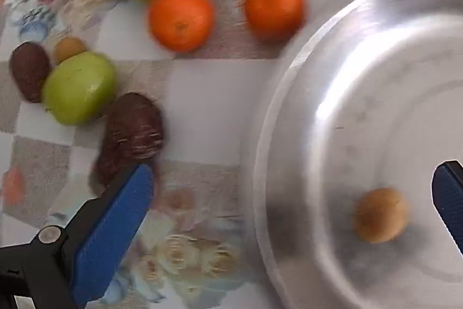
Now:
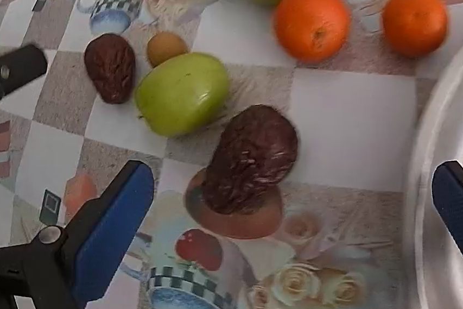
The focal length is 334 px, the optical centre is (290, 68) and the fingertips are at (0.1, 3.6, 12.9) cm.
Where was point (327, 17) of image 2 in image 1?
[188, 11]
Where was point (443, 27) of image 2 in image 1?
[298, 11]
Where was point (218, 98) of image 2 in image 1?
[106, 89]
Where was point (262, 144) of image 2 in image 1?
[130, 125]
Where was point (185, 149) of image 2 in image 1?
[88, 137]
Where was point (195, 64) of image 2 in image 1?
[85, 61]
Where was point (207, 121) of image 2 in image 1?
[100, 111]
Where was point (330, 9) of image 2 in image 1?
[192, 3]
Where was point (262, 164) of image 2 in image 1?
[132, 142]
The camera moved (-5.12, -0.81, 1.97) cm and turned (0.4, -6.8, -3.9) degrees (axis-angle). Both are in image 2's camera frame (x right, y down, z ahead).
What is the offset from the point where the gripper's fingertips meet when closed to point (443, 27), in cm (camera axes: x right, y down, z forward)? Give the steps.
Same point in image 1: (298, 11)
Lens distortion: too large to triangulate
Depth by eye ≈ 15.4 cm
Right of the camera ≈ 7.7 cm
Down from the camera ≈ -2.0 cm
From the fingertips = (right, down, depth) - fingertips = (7.7, -2.0, 15.4) - (0.1, 3.6, 12.9) = (7.6, -5.6, 2.5) cm
Between the fingers? no
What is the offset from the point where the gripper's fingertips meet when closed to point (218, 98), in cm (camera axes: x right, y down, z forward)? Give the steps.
Same point in image 1: (106, 89)
Lens distortion: too large to triangulate
Depth by eye ≈ 16.2 cm
Right of the camera = (x - centre x) * depth / focal length = (218 - 290) * 16.2 / 334 = -3.5 cm
Down from the camera = (y - centre y) * depth / focal length = (98 - 68) * 16.2 / 334 = 1.5 cm
From the fingertips = (right, down, depth) - fingertips = (-3.5, 1.5, 16.2) - (0.1, 3.6, 12.9) = (-3.6, -2.1, 3.3) cm
Between the fingers? no
